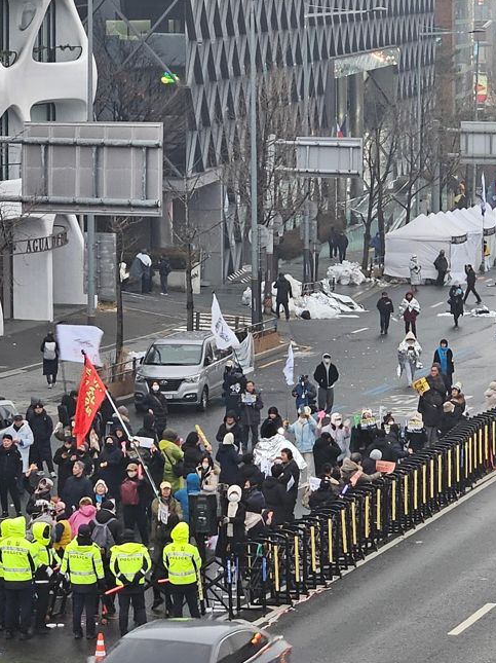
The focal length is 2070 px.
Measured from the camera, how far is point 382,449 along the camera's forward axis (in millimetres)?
33059

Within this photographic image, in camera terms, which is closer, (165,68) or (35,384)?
(35,384)

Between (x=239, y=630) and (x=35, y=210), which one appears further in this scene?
(x=35, y=210)

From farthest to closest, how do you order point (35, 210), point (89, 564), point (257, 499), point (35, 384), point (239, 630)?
point (35, 384)
point (35, 210)
point (257, 499)
point (89, 564)
point (239, 630)

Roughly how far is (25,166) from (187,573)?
15451mm

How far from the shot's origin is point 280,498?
2848cm

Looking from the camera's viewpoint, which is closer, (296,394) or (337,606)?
(337,606)

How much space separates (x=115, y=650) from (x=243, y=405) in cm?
1914

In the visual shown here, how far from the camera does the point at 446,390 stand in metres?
40.1

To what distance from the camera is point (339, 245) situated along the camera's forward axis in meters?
77.5

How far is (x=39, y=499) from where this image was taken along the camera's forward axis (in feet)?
90.0

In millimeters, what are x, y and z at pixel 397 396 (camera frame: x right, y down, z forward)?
(3375, 1456, 46736)

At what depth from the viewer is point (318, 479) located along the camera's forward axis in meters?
32.7

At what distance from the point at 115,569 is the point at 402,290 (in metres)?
47.0

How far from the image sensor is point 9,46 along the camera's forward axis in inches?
2355

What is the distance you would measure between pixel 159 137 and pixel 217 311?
25.1ft

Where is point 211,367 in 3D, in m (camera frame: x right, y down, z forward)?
(-0.82, 0.79, 45.75)

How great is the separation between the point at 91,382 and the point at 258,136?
4391cm

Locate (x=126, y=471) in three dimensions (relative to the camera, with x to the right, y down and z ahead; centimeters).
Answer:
(-179, 206, 3058)

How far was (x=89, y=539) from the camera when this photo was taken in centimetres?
2504

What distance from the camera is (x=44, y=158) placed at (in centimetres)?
3807

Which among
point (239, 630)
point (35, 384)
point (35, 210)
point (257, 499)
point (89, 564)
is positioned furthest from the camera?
point (35, 384)

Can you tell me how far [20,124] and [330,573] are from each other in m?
33.0
